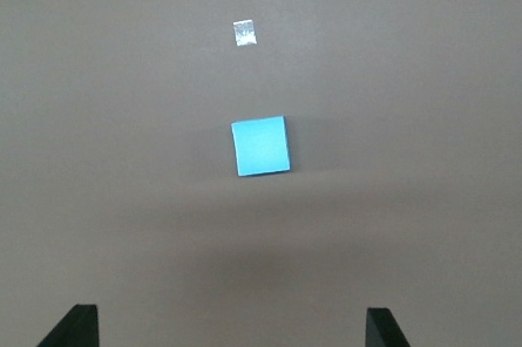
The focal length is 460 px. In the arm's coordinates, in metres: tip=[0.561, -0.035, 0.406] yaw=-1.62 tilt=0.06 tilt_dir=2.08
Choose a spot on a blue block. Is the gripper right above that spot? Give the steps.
Blue block: pixel (261, 140)
Spot straight below the gripper: (270, 158)
Offset right in the picture ≈ -0.011 m
Offset up in the picture ≈ 0.022 m
Picture right, in the arm's axes = (cos(yaw), sin(yaw)) = (cos(-1.62), sin(-1.62)) = (-0.049, -0.999)
Picture up, in the arm's axes = (-sin(yaw), cos(yaw)) = (0.999, -0.049)
Move = offset right * picture right + offset up * picture up = -0.011 * (-0.049, -0.999) + 0.022 * (0.999, -0.049) = (0.023, 0.010) m
New position = tip + move = (0.561, -0.035) + (0.023, 0.010) = (0.584, -0.025) m
Distance to move = sqrt(0.023^2 + 0.010^2) = 0.025 m
Lined up (within 0.02 m)? 0.025 >= 0.02, so no
